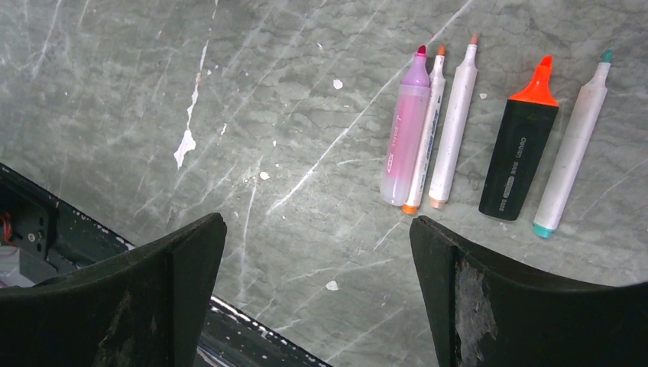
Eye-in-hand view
1. How far are the tips of the gripper jaws from the blue cap at x=541, y=231? Reply in plain English.
5.9 inches, roughly.
